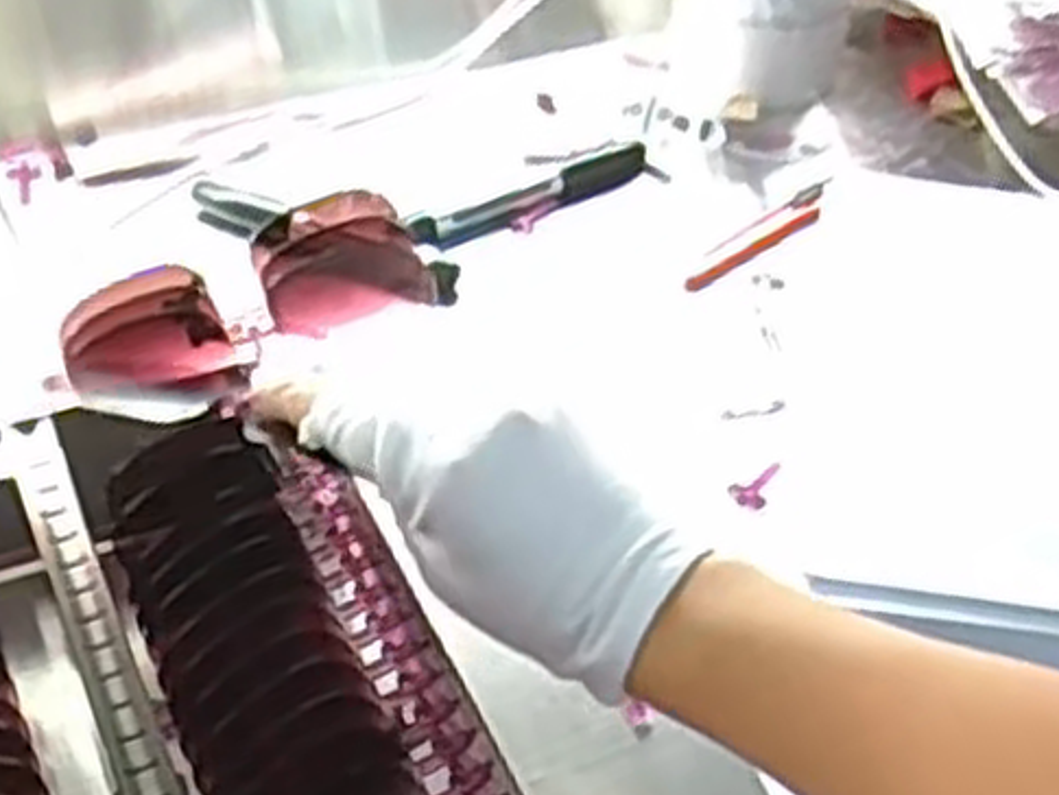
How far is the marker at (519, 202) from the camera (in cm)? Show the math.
Edges: (414, 241), (647, 159)
True size across the view ≈ 11.7 cm
Apparent size = √((647 - 414)² + (241 - 159)²) = 247 px
Focal length ≈ 1580 px
Depth = focal length × true size / apparent size = 1580 × 11.7 / 247 = 74.8 cm
